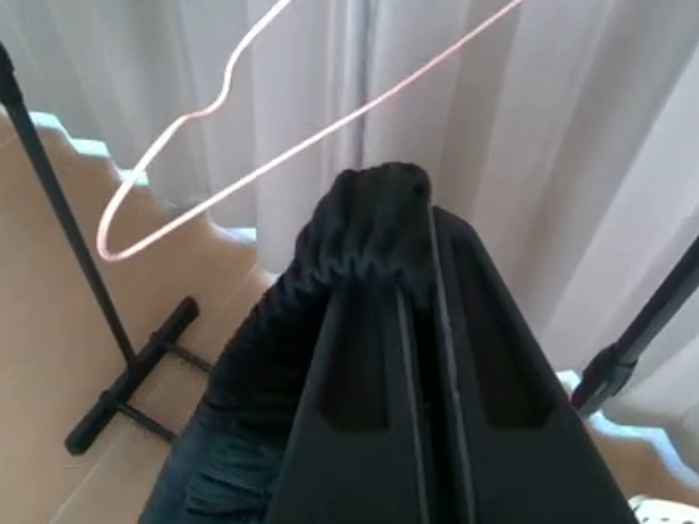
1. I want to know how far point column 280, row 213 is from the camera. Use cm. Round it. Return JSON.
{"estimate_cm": 136}
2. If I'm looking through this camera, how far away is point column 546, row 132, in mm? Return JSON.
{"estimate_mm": 948}
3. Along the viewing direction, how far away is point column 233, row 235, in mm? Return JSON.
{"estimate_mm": 1618}
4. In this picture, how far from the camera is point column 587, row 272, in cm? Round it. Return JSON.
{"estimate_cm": 105}
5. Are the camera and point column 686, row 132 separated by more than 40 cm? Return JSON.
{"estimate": true}
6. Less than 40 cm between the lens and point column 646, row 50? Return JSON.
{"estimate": false}
